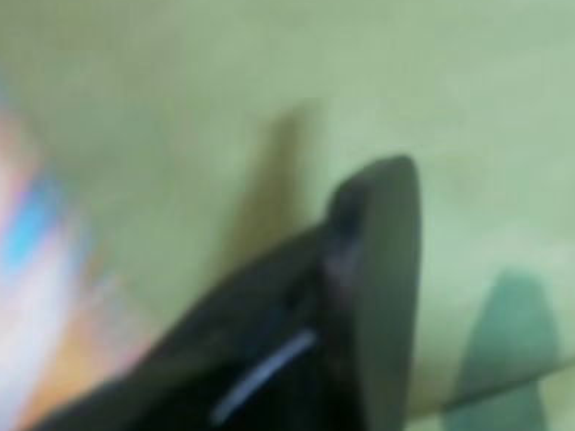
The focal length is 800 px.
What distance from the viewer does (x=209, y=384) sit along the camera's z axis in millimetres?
81

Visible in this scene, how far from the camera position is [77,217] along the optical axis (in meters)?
0.19

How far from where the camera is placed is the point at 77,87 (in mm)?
191

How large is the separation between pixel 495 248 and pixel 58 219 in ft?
0.31

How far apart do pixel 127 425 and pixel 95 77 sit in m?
0.13

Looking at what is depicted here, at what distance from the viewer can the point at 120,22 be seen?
0.635 feet

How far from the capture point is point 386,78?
0.20 metres

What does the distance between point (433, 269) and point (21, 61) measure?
9.6 centimetres

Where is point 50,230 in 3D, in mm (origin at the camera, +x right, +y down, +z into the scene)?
(-46, 4, 189)

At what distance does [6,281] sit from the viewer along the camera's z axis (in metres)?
0.19

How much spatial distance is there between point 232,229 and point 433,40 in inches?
2.59

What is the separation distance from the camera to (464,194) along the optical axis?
0.638ft

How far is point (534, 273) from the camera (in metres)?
0.19

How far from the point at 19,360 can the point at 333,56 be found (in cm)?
9.2

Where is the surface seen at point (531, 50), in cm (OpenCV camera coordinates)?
(6.1, -4.2, 19.9)

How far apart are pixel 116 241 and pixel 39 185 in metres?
0.02

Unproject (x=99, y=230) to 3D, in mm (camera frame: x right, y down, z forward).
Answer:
(-37, 4, 190)

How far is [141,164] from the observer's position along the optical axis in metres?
0.19
